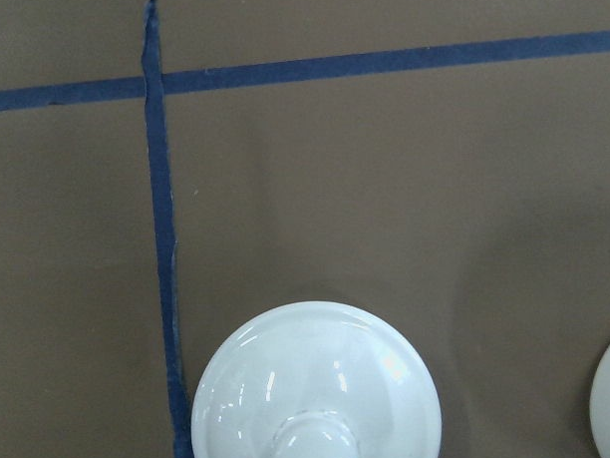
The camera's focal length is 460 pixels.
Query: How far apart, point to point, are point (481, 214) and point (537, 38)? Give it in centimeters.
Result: 8.5 cm
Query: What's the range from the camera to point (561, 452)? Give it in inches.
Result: 8.3 in
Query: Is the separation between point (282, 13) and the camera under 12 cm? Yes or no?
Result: No
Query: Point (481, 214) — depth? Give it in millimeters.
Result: 213 mm
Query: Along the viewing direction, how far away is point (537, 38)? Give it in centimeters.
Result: 21.3 cm
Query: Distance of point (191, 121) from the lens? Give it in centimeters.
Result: 21.7 cm
